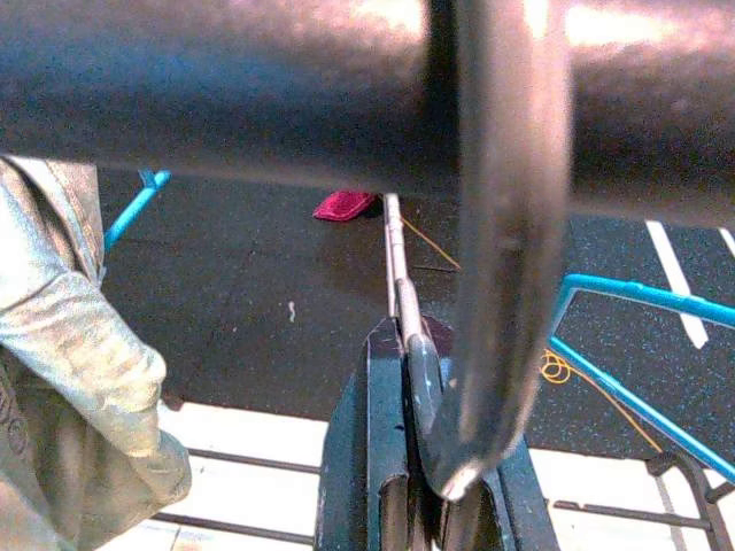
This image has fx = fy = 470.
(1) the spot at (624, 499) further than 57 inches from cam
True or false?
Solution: False.
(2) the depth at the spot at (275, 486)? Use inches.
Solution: Approx. 33.7 inches.
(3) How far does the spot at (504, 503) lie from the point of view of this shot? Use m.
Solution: Approx. 0.060 meters.
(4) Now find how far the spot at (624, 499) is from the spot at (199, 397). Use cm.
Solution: Approx. 84.0 centimeters.
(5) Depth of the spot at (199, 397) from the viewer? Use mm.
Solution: Approx. 977 millimeters.
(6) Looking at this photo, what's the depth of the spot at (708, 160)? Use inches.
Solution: Approx. 2.1 inches.
